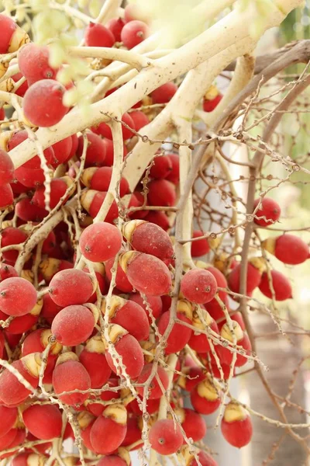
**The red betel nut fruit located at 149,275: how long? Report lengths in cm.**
3.2

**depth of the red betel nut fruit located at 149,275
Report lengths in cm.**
44.8

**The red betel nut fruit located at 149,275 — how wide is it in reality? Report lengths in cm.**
2.0

